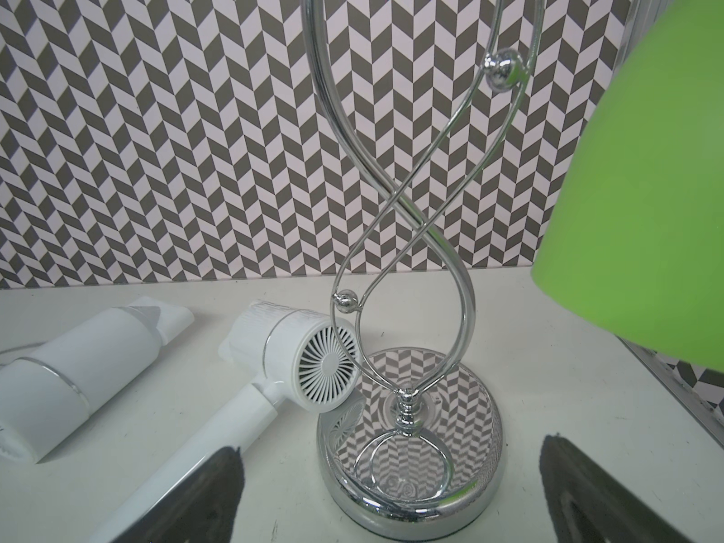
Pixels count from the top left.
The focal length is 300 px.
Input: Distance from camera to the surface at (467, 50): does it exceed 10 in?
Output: Yes
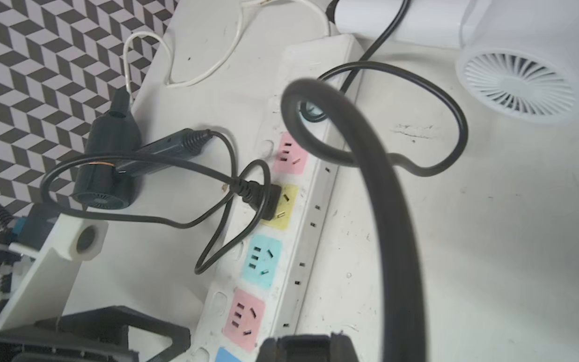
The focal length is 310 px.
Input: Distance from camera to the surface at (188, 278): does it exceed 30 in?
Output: No
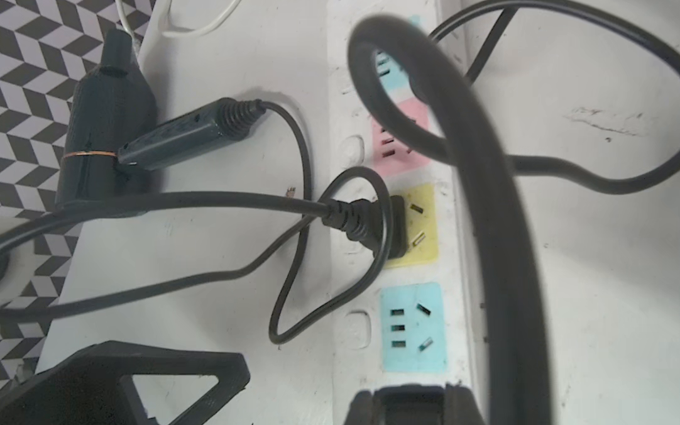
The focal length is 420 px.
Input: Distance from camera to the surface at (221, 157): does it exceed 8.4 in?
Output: Yes
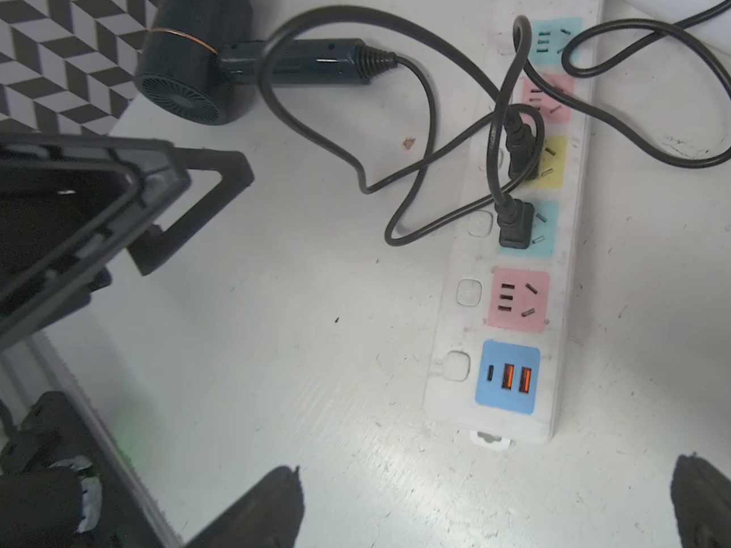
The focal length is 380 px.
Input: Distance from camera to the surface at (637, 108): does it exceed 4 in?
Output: Yes
